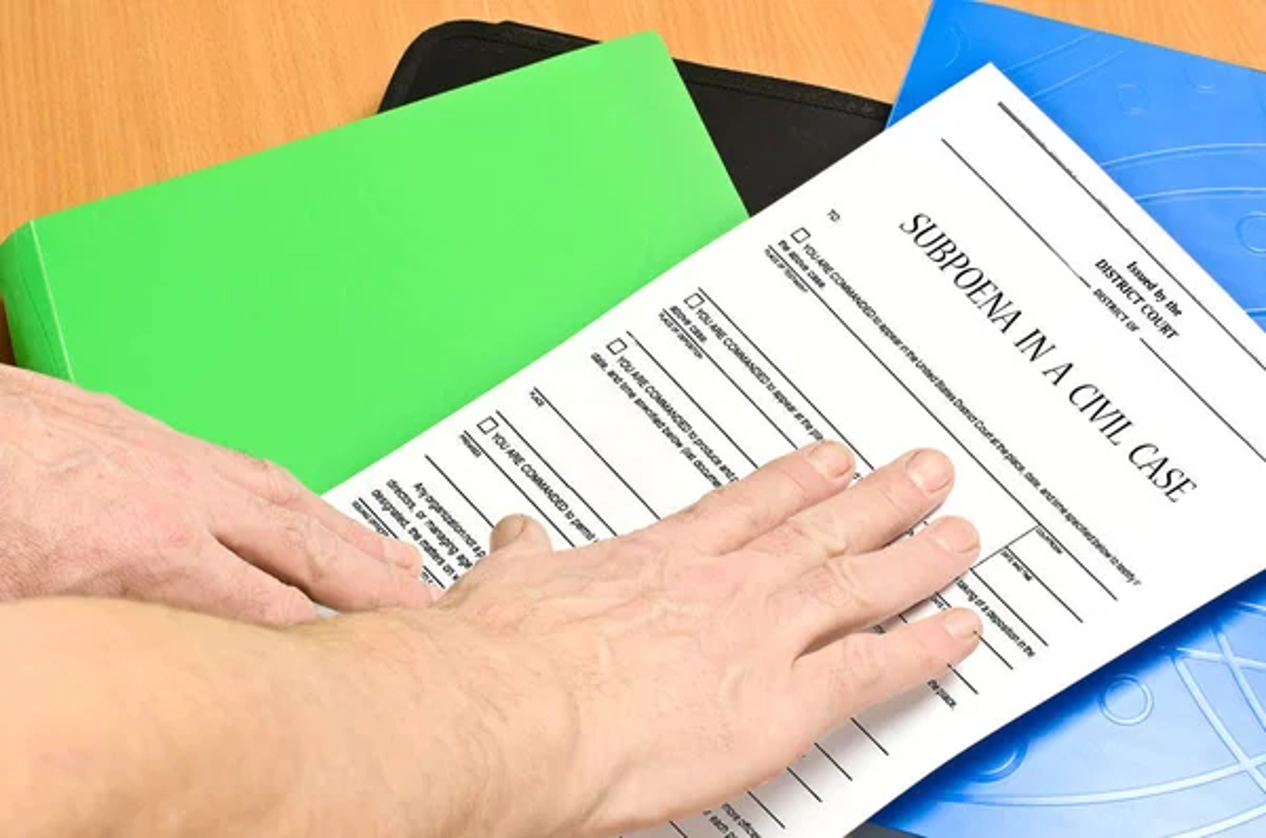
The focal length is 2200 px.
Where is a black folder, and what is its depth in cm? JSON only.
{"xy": [722, 98], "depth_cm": 91.0}
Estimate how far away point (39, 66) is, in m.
0.95
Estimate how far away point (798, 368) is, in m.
0.82
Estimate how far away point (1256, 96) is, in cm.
88.3
